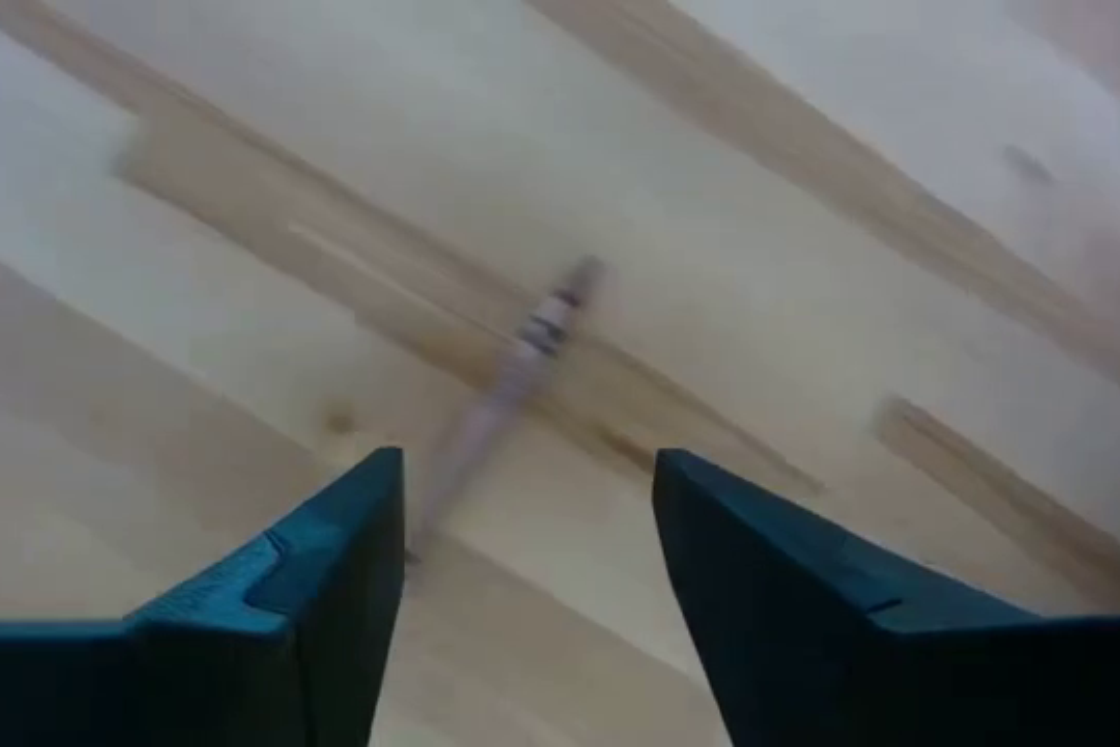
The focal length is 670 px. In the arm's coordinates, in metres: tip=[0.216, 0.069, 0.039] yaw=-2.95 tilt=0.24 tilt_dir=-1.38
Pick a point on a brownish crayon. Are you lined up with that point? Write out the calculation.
Brownish crayon: at (519, 374)
Going straight down, the gripper lands at: (527, 423)
Error right in the image ≈ -0.002 m
Error up in the image ≈ 0.013 m
Image right, in the arm's axes = (cos(yaw), sin(yaw)) = (cos(-2.95), sin(-2.95)) = (-0.982, -0.190)
Image up, in the arm's axes = (-sin(yaw), cos(yaw)) = (0.190, -0.982)
Move = error right · image right + error up · image up = -0.002 · (-0.982, -0.190) + 0.013 · (0.190, -0.982) = (0.004, -0.012) m
Goal = tip + move = (0.216, 0.069) + (0.004, -0.012) = (0.220, 0.057) m
Distance to move = √(0.004² + (-0.012)²) = 0.013 m
Lined up (within 0.02 m)? 0.013 < 0.02, so yes
